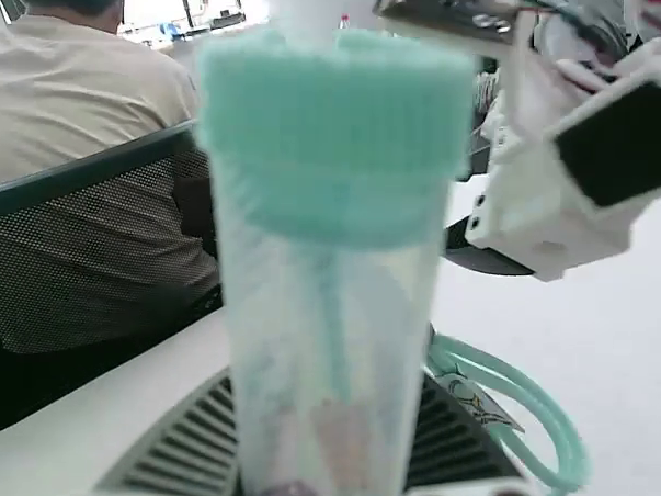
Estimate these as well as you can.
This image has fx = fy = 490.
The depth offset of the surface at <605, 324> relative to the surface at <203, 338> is -0.180 metres.
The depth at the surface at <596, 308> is 0.402 metres.
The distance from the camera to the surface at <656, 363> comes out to 0.336 metres.
